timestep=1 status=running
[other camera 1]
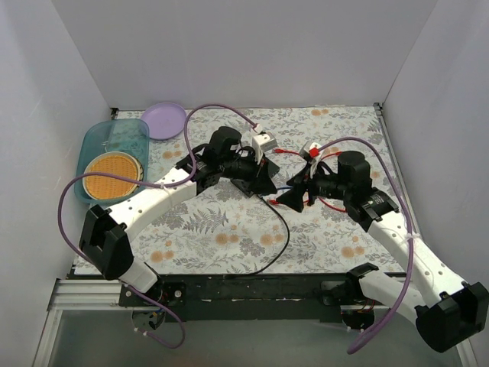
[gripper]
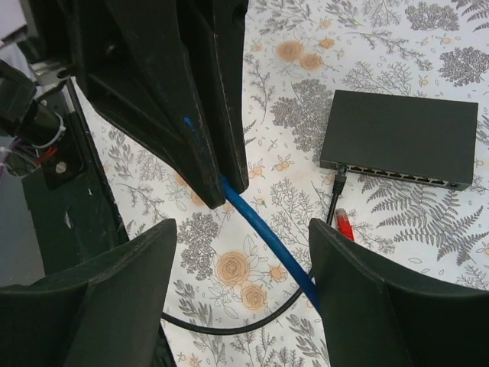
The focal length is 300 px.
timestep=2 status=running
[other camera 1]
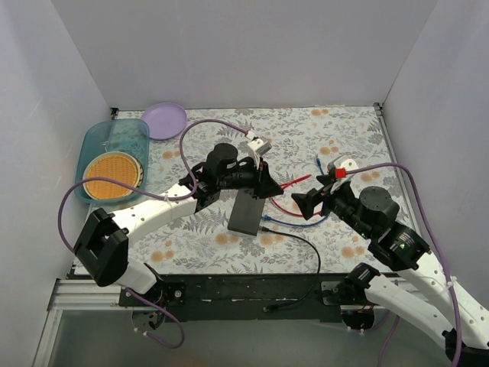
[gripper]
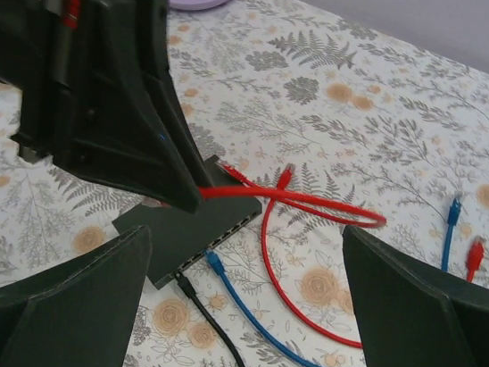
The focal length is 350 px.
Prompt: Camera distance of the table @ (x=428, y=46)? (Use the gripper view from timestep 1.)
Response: 0.401 m

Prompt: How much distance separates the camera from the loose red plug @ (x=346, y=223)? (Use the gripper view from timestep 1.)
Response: 0.335 m

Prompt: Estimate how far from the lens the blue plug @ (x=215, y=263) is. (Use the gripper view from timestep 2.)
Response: 0.407 m

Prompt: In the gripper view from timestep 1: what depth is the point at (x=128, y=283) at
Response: 0.089 m

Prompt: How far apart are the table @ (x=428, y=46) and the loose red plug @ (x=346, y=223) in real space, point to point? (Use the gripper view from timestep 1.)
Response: 0.276 m

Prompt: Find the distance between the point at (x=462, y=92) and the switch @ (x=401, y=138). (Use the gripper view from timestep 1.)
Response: 0.113 m

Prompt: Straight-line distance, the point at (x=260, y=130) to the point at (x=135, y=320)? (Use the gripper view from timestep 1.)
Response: 0.348 m

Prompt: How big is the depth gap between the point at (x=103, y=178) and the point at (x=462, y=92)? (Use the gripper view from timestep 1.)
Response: 0.087 m

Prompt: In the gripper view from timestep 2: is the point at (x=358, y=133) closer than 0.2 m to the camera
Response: no

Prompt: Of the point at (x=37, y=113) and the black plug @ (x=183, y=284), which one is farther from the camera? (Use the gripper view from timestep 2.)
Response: the black plug @ (x=183, y=284)

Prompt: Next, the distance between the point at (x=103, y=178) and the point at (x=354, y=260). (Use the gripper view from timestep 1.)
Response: 0.443 m

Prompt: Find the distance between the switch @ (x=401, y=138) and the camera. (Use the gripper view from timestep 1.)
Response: 0.342 m

